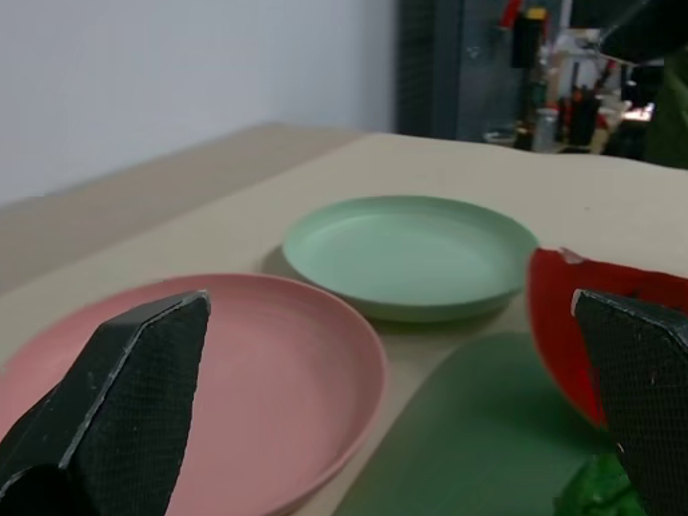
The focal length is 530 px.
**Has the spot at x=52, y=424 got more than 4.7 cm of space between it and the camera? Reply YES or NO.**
YES

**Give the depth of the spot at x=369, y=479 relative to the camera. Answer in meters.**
About 0.226 m from the camera.

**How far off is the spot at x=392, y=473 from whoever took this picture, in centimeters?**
The camera is 22.9 cm from the spot at x=392, y=473.

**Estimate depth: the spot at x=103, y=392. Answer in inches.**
Depth: 2.5 in.

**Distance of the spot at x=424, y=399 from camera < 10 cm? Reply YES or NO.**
NO

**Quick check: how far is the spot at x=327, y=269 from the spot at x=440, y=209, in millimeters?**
That's roughly 146 mm.

